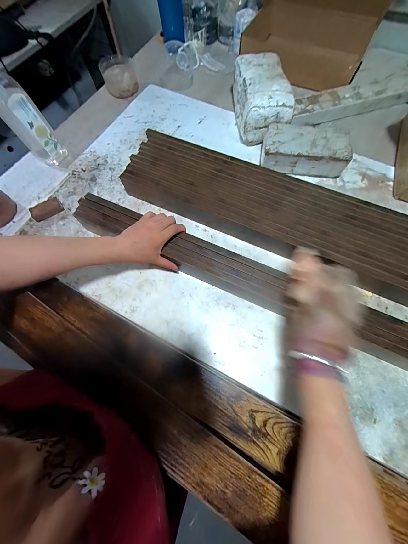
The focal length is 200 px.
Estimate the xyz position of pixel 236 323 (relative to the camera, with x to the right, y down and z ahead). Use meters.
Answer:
(0.066, 0.105, 0.410)

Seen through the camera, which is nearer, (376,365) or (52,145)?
(376,365)

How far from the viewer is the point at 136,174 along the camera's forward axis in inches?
18.91

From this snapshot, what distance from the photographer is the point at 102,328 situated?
31.5 centimetres

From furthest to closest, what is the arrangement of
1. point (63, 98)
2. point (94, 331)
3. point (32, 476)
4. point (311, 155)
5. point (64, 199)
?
point (63, 98) → point (64, 199) → point (311, 155) → point (94, 331) → point (32, 476)

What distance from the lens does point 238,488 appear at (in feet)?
0.787

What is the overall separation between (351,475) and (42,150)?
89.0cm

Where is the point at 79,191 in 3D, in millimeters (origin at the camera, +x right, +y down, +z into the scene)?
(-343, -223, 550)

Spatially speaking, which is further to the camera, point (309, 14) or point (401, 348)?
point (309, 14)

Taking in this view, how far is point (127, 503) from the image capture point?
17.4 centimetres

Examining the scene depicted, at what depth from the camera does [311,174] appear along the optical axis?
533 millimetres

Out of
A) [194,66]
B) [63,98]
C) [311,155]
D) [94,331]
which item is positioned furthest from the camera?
[63,98]

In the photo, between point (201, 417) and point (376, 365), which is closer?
point (201, 417)

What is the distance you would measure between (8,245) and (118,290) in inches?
7.65

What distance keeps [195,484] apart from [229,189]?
1.631 ft

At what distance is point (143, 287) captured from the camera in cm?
44.0

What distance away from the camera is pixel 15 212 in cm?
52.6

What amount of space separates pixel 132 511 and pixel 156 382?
0.416ft

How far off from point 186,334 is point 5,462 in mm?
279

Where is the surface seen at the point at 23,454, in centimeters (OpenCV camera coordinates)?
(-14.5, 14.6, 16.0)

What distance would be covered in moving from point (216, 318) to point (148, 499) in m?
0.266

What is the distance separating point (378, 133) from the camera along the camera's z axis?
600 mm

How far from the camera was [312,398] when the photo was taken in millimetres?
241
